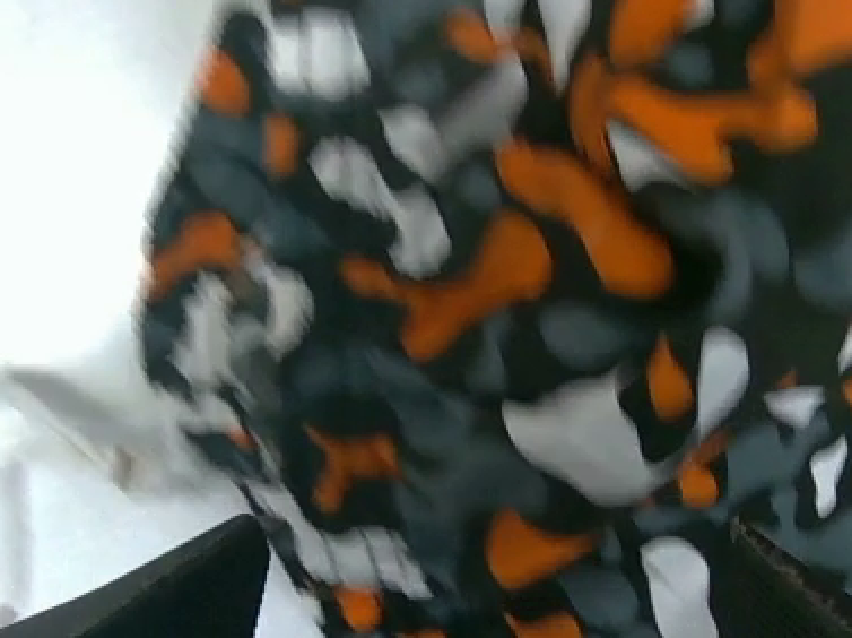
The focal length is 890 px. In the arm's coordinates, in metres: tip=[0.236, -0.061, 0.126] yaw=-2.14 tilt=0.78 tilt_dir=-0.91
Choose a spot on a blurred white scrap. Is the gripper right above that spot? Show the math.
Blurred white scrap: pixel (66, 412)
Where the gripper would land: (383, 437)
Error right in the picture ≈ -0.082 m
Error up in the picture ≈ 0.007 m
Picture right, in the arm's axes = (cos(yaw), sin(yaw)) = (cos(-2.14), sin(-2.14)) = (-0.539, -0.842)
Picture up, in the arm's axes = (-sin(yaw), cos(yaw)) = (0.842, -0.539)
Move = error right × picture right + error up × picture up = -0.082 × (-0.539, -0.842) + 0.007 × (0.842, -0.539) = (0.050, 0.065) m
Goal = tip + move = (0.236, -0.061) + (0.050, 0.065) = (0.286, 0.004) m
Distance to move = √(0.050² + 0.065²) = 0.082 m
Lined up (within 0.02 m)? 0.082 ≥ 0.02, so no
